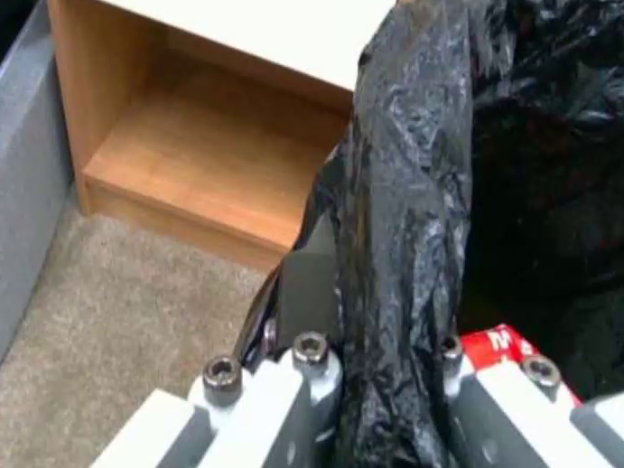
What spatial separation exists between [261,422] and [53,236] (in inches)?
26.64

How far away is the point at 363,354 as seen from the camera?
93mm

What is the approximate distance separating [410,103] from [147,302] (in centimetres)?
58.4

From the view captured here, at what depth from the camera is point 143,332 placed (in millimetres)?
598

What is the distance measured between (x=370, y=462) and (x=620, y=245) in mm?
178

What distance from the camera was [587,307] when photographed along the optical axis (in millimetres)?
217

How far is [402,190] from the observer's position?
10.2cm

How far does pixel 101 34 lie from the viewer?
603 mm

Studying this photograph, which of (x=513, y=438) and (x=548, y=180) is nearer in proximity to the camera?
(x=513, y=438)

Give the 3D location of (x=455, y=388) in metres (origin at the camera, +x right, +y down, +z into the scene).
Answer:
(0.030, 0.025, 0.093)

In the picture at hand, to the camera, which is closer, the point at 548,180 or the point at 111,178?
the point at 548,180

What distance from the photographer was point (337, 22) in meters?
0.455

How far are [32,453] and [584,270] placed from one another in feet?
1.818

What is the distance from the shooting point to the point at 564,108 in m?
0.174

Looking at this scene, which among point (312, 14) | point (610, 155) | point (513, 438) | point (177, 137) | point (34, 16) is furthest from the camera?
point (177, 137)

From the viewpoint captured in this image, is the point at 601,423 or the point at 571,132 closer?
the point at 601,423

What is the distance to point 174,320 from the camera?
2.033 feet

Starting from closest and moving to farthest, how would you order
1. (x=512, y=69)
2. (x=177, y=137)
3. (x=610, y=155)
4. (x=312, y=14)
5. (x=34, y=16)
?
(x=512, y=69) < (x=610, y=155) < (x=312, y=14) < (x=34, y=16) < (x=177, y=137)

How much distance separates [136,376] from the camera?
56.5cm

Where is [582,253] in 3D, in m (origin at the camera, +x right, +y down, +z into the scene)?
(0.129, 0.007, 0.211)

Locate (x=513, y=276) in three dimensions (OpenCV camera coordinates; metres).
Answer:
(0.102, 0.016, 0.224)

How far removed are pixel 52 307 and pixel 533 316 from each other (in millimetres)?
588
